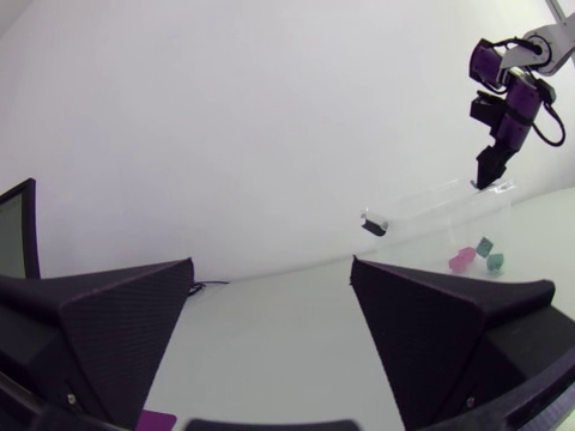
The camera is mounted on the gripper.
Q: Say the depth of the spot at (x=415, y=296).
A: 2.7 in
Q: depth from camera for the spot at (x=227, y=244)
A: 33.2 in
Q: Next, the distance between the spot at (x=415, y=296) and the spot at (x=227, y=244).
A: 31.9 in
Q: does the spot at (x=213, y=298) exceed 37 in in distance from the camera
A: no
